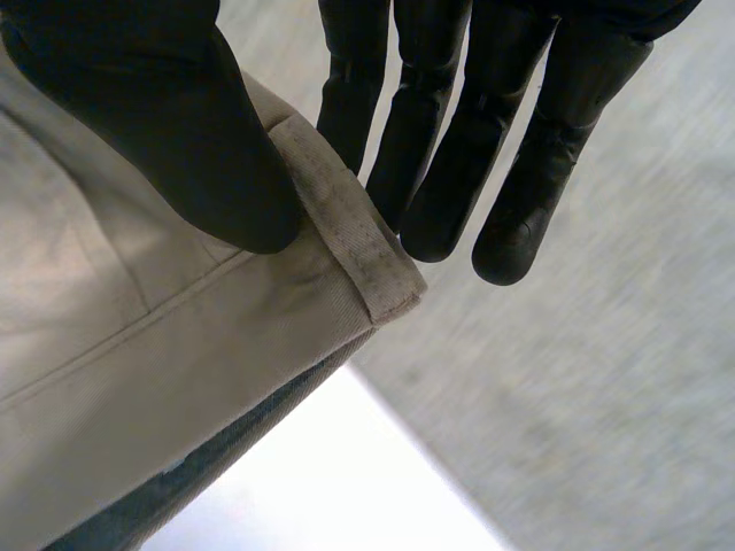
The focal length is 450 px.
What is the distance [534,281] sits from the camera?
0.745 m
